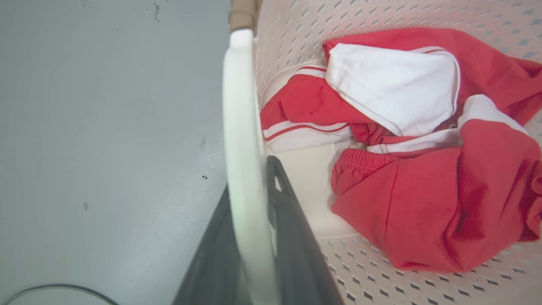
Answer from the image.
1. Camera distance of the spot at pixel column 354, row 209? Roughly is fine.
approximately 240 millimeters
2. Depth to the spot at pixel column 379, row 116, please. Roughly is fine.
approximately 224 millimeters
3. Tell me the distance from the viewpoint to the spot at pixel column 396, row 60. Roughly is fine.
approximately 216 millimeters
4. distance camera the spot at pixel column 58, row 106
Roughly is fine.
approximately 400 millimeters
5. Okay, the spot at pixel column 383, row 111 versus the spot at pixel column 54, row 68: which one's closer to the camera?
the spot at pixel column 383, row 111
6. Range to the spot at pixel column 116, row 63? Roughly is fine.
approximately 415 millimeters
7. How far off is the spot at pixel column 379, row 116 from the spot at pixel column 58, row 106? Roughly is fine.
approximately 556 millimeters
